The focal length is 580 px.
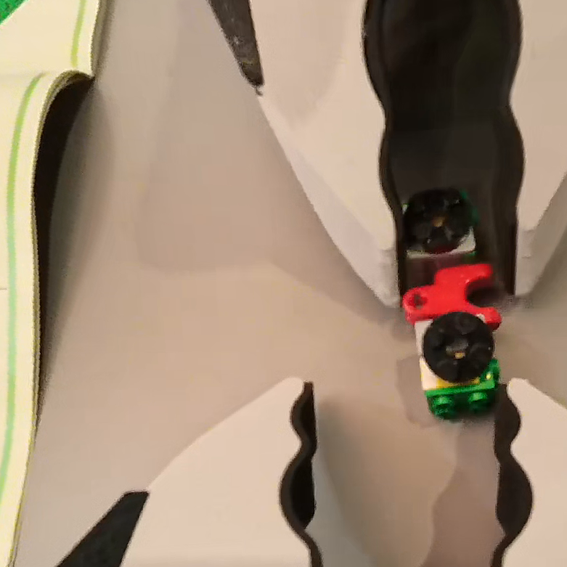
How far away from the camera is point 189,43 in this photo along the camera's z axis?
21.7 cm

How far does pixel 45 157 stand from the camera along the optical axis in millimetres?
214

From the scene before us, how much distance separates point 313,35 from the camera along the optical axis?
0.13 metres

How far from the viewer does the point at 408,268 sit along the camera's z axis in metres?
0.14

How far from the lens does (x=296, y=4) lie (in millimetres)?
128

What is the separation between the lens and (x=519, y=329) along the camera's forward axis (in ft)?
0.47

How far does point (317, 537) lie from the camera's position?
0.14 m

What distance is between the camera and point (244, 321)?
167 millimetres

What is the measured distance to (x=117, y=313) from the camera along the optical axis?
180 mm
